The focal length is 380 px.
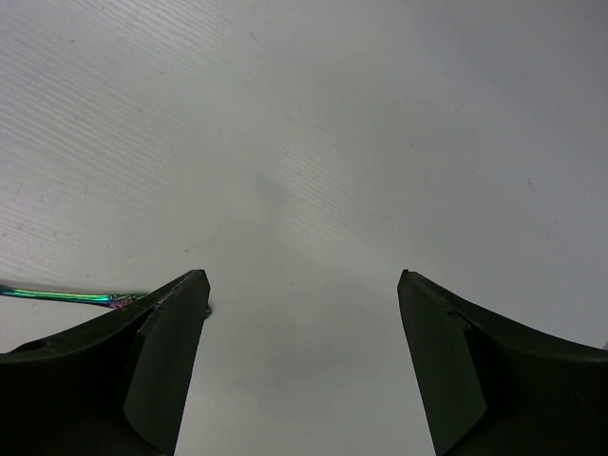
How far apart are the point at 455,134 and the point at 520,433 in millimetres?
239

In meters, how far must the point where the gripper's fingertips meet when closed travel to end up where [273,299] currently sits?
0.124

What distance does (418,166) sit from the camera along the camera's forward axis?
26.9 cm

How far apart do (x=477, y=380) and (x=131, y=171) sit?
215 mm

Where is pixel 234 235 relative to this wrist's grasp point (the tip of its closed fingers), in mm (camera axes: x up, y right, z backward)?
(15, -44, -102)

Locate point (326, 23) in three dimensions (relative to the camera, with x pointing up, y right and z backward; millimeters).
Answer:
(128, 16, -233)

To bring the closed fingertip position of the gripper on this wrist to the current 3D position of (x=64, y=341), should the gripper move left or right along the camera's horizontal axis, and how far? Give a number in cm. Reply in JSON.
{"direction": "left", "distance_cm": 5.0}

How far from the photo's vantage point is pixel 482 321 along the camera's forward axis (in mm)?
89

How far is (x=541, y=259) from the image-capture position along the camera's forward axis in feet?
1.027

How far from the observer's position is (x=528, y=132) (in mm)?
283

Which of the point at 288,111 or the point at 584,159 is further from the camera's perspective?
the point at 584,159

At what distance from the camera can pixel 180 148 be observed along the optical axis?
231 millimetres

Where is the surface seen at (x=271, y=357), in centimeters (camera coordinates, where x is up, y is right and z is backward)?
(-9.7, -2.2, -27.7)

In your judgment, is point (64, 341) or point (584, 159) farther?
point (584, 159)

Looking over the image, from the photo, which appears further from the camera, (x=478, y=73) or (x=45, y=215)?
(x=478, y=73)

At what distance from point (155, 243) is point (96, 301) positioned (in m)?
0.053

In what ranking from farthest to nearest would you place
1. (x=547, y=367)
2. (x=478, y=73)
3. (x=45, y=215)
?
1. (x=478, y=73)
2. (x=45, y=215)
3. (x=547, y=367)

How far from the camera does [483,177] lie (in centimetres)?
28.3

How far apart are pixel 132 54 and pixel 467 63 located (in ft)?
0.720

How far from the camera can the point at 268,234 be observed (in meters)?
0.256

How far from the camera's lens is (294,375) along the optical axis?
11.23 inches

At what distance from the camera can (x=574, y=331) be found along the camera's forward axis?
1.118 feet

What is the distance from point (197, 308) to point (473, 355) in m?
0.093

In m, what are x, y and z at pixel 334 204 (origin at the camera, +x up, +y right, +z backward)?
(0.015, 0.024, -0.261)

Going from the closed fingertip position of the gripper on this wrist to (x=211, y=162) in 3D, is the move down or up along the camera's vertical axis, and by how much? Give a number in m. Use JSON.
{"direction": "up", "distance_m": 0.061}

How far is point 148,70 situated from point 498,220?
0.272m

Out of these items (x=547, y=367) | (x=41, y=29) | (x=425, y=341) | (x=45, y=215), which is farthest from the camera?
(x=45, y=215)
